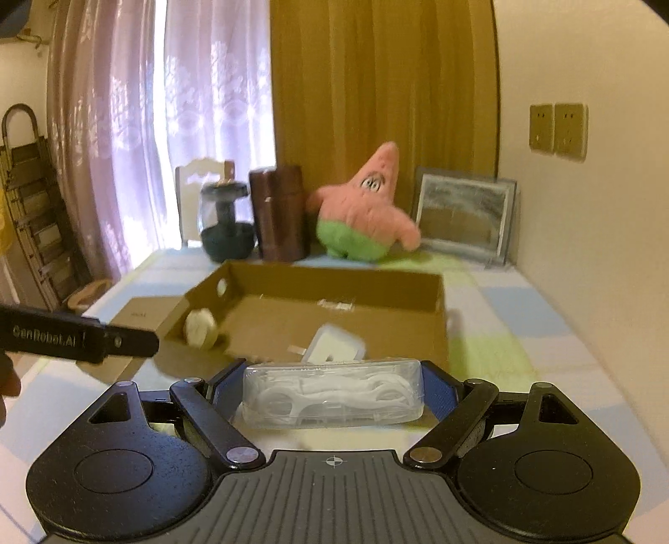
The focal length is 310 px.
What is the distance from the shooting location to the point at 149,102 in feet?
3.980

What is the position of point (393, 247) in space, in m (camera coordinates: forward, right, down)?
(0.634, 0.123, -0.088)

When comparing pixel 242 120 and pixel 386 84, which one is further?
pixel 242 120

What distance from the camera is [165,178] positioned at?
142.6cm

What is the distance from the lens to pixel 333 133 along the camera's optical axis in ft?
1.972

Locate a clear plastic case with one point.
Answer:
[333, 398]

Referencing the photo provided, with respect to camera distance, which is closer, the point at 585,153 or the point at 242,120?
the point at 585,153

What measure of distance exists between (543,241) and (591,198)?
0.489 ft

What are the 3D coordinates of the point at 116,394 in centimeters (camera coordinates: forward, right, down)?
(7.1, -6.3, 3.0)

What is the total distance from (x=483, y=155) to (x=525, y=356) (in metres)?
0.475

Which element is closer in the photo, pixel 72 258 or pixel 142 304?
pixel 142 304

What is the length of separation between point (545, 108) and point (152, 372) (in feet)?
2.389

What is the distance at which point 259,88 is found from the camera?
126.4 cm

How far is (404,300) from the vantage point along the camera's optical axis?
17.42 inches

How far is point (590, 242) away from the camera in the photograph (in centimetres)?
33.1

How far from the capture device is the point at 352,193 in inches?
22.38

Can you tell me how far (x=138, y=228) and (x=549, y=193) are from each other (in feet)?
6.256

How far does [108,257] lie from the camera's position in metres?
1.659
